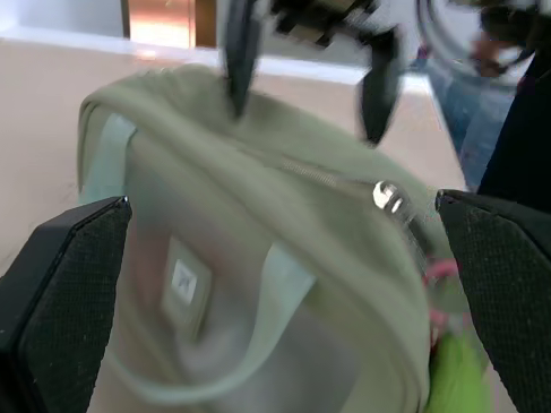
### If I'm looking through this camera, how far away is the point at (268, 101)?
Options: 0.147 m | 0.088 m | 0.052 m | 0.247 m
0.247 m

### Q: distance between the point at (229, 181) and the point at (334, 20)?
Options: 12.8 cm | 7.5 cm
12.8 cm

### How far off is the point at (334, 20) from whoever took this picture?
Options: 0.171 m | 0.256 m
0.256 m

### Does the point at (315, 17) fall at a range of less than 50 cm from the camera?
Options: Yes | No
Yes

